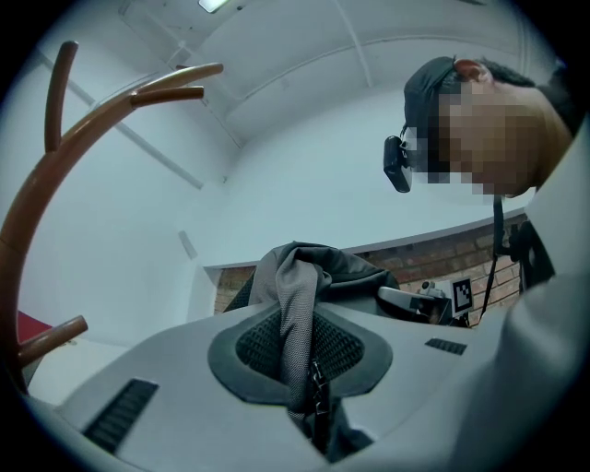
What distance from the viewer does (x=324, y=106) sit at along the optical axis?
1.154 metres

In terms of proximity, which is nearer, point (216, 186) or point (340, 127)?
point (340, 127)

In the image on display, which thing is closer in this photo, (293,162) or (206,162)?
(293,162)

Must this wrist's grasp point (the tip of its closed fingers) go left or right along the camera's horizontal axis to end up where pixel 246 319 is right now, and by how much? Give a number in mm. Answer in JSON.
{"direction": "left", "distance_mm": 38}

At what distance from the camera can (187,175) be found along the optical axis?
3.396 ft

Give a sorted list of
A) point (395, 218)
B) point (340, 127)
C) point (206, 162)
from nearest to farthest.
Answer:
point (395, 218)
point (340, 127)
point (206, 162)

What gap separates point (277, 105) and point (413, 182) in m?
1.798

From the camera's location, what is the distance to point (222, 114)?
1.391 metres

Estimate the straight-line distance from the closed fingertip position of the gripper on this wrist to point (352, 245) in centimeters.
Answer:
47.7

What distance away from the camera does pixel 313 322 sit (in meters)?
0.092

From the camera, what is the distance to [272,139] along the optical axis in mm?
1298

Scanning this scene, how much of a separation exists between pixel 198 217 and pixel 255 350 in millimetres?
1361

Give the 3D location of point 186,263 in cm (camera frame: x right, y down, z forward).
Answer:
(-87.2, 22.8, 93.2)

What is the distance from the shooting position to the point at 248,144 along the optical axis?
1.581 metres

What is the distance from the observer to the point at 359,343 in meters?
0.055

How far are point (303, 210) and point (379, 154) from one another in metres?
0.524

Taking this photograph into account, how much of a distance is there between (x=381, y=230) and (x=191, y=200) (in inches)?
55.74

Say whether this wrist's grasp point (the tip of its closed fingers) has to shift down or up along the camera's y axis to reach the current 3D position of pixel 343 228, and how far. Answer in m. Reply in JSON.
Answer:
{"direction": "up", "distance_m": 0.081}

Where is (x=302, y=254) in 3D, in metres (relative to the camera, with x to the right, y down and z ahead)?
(0.005, 0.018, 0.124)

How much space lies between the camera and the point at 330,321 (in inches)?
3.00

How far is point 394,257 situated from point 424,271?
149 mm

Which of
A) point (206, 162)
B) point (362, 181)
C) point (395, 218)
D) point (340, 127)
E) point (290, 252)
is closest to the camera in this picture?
point (290, 252)

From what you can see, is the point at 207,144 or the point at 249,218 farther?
the point at 207,144

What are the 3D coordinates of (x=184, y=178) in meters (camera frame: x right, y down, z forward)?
(-1.004, -0.506, 1.010)

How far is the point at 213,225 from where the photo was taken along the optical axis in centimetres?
112.9

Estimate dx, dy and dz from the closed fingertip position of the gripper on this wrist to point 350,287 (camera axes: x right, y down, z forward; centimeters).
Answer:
(4.8, 0.1, 2.4)

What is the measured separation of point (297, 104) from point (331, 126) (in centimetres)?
89.9
